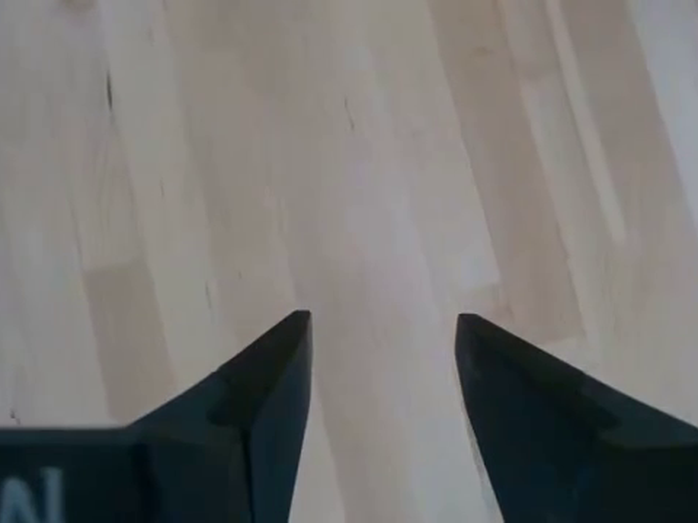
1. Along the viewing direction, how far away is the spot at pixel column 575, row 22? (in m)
Depth: 0.35m.
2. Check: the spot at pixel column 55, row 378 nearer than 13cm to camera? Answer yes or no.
no
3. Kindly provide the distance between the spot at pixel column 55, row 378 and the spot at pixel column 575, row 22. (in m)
Around 0.45m, point to point.
